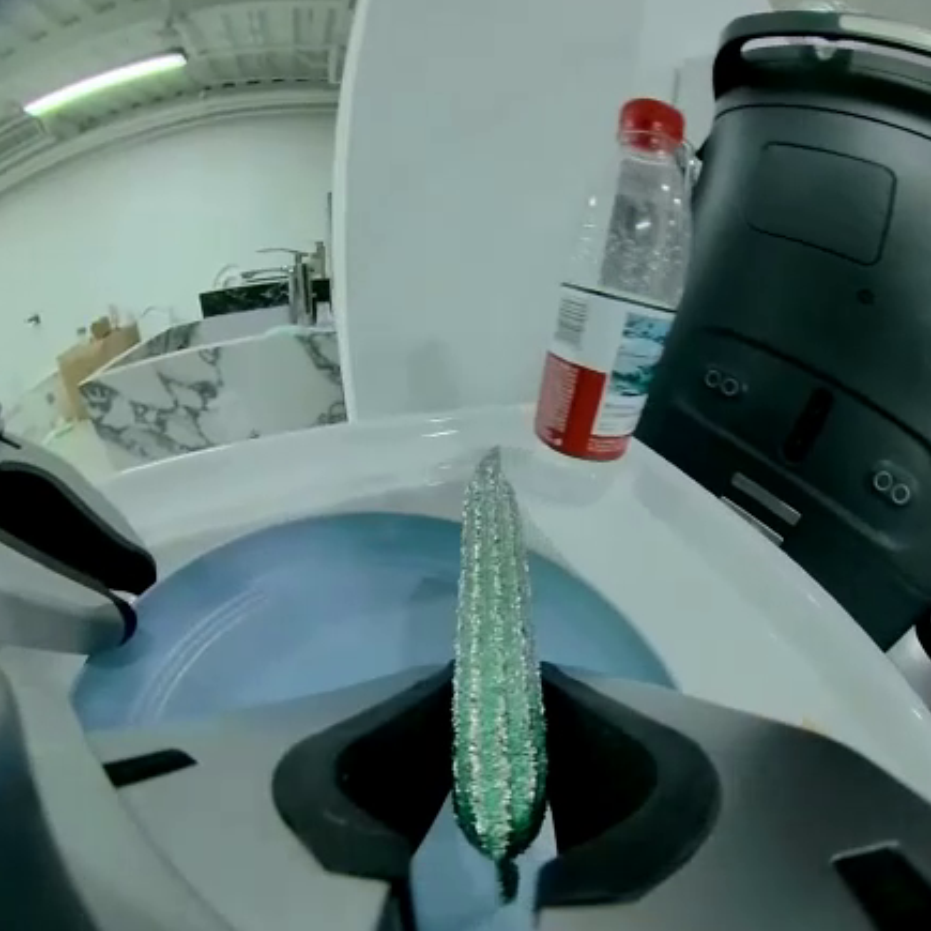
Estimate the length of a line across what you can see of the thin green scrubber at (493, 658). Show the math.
Physical size ≈ 2.2 cm
Edges: (454, 658), (538, 658)
Size in the image = 538 - 454 = 84 px
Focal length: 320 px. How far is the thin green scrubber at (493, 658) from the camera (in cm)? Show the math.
Distance = focal length * physical size / size in the image = 320 * 2.2 / 84 = 8.4 cm
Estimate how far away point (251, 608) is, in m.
0.132
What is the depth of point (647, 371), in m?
0.156
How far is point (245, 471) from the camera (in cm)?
18.5
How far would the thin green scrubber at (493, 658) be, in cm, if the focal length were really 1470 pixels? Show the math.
Distance = focal length * physical size / size in the image = 1470 * 2.2 / 84 = 38.5 cm
